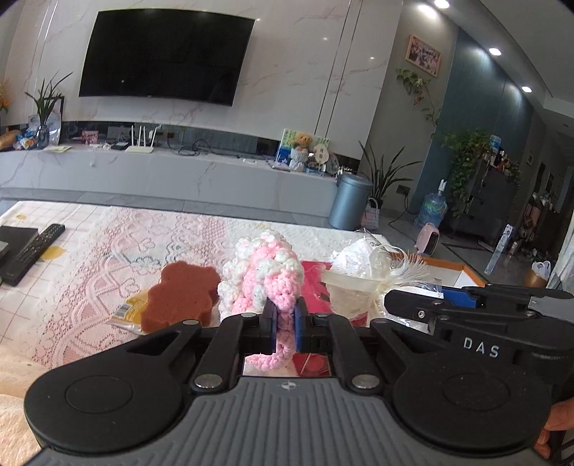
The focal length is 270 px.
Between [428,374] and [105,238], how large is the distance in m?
0.596

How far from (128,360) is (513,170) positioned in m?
3.956

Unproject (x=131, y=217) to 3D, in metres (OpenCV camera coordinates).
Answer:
(-0.387, -0.054, 0.580)

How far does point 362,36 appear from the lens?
1.662m

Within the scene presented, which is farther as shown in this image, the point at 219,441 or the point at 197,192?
the point at 197,192

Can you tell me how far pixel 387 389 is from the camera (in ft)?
0.188

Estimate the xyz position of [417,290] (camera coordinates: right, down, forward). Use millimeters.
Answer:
(102, 40, 191)

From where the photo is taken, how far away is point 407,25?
1657 millimetres

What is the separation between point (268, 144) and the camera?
1.977 meters

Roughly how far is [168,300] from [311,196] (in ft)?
5.894

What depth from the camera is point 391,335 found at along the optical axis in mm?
83

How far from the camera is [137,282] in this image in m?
0.400

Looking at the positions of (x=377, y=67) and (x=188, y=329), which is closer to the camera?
(x=188, y=329)

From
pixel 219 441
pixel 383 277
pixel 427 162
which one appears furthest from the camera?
pixel 427 162

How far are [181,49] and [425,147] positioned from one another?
2.312 metres

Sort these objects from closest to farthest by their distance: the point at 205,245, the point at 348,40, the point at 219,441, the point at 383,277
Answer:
1. the point at 219,441
2. the point at 383,277
3. the point at 205,245
4. the point at 348,40

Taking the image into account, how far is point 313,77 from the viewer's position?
1780mm

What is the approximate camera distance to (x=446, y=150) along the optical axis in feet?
7.657

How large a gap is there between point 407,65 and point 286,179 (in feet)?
5.202

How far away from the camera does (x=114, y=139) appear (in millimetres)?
1605

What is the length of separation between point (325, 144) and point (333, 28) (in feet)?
3.295

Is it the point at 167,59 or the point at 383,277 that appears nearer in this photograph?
the point at 383,277

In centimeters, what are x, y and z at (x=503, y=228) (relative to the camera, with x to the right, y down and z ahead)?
(301.9, -15.4, 285.9)
